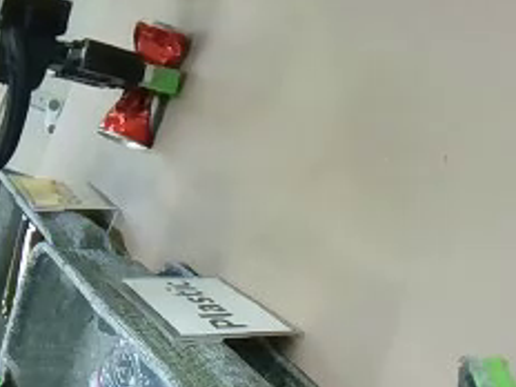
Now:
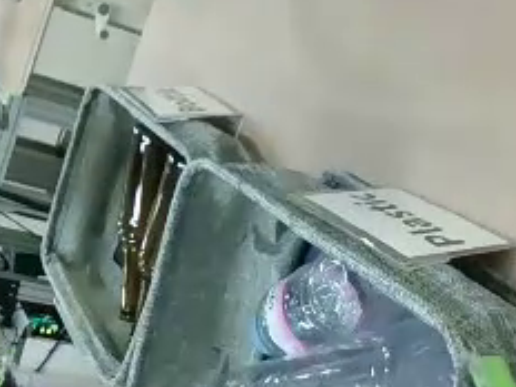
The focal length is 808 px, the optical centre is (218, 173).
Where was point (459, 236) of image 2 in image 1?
[244, 321]
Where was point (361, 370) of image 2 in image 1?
out of view
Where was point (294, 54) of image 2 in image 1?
[160, 155]
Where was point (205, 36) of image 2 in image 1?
[99, 135]
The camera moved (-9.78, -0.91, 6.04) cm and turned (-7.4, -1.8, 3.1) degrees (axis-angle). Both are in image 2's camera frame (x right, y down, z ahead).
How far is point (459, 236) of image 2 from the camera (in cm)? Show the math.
Match in image 1: (244, 321)
Lens distortion: too large to triangulate
Depth by eye ≈ 43.3 cm
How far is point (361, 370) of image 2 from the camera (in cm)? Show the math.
Match in image 1: out of view, so can't triangulate
Depth by eye ≈ 41.9 cm
